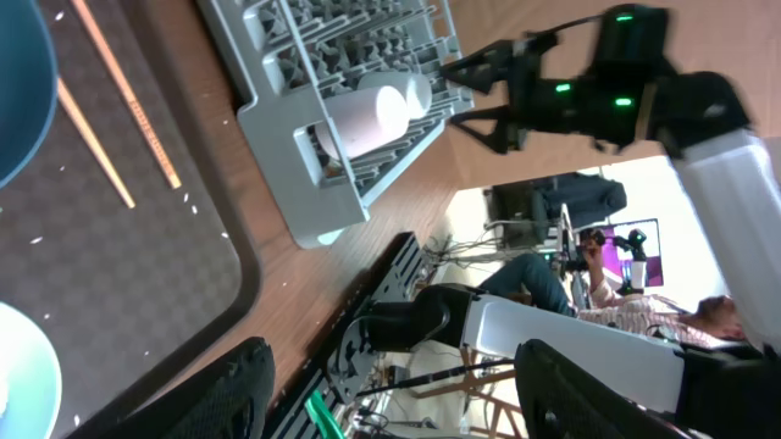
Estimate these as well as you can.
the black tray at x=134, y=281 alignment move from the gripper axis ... left by 0.191 metres, then down by 0.097 metres
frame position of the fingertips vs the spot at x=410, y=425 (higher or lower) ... higher
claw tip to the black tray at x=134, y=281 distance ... 0.274 metres
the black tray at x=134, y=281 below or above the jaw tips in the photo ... above
